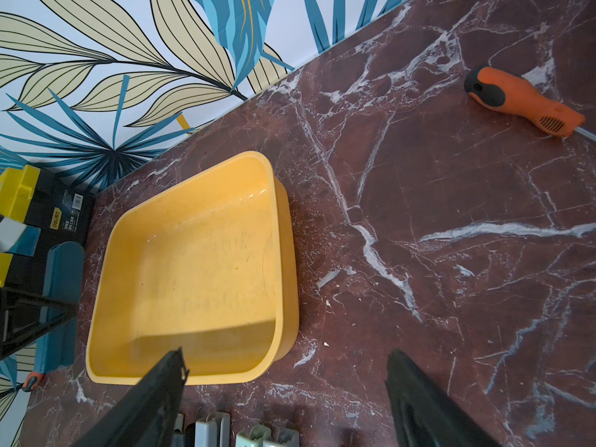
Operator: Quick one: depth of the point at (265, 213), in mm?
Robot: 373mm
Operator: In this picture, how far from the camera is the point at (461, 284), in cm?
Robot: 24.5cm
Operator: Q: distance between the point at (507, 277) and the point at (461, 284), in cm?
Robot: 3.5cm
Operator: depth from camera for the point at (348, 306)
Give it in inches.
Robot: 11.2in
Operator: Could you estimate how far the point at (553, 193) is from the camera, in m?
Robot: 0.234m
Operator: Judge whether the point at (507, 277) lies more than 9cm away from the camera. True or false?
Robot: True
